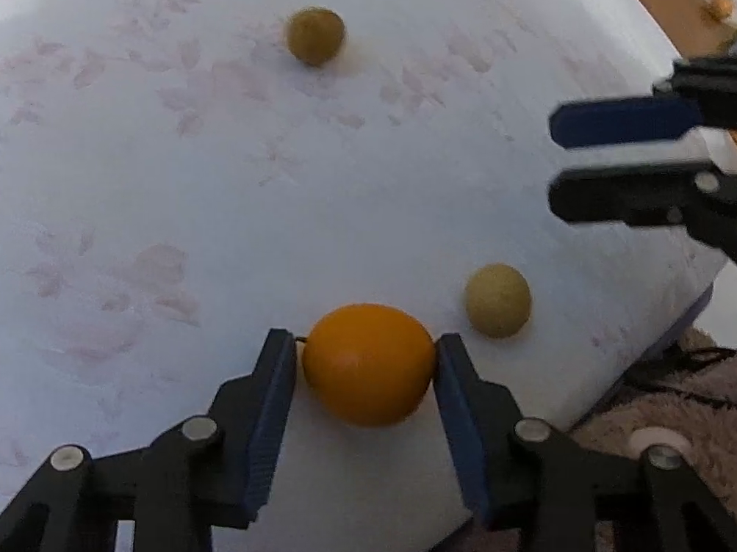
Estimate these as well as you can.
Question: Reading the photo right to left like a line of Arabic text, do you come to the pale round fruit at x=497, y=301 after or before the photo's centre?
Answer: before

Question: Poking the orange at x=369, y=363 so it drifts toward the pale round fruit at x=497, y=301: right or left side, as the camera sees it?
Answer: left

